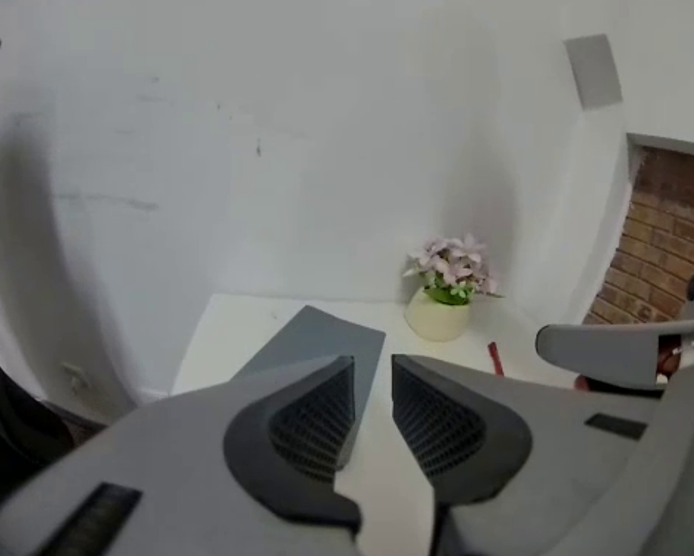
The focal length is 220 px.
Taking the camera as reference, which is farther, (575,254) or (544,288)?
(544,288)

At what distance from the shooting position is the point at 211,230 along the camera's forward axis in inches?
13.99

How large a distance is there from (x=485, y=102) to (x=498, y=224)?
309 mm

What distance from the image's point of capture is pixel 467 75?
0.30 meters

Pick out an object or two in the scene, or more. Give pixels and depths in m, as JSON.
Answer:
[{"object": "notebook", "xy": [313, 339], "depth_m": 0.361}, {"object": "pen", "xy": [497, 359], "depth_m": 0.378}]

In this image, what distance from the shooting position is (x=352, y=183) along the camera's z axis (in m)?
0.37

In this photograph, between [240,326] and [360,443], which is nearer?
[360,443]

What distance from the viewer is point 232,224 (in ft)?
1.18

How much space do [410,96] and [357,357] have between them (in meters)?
0.46

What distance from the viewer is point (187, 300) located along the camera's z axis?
0.40 metres

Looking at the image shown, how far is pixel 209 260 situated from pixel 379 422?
0.37 metres

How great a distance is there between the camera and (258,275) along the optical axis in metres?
0.41

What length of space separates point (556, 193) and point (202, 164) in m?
0.94

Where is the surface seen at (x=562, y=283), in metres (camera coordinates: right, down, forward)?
(0.672, 0.045, 0.523)

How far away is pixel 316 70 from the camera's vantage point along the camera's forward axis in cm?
26.7

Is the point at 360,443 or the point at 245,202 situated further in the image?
the point at 245,202

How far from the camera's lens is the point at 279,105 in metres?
0.29

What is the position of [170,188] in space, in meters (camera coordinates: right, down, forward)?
(-0.301, -0.137, 0.307)
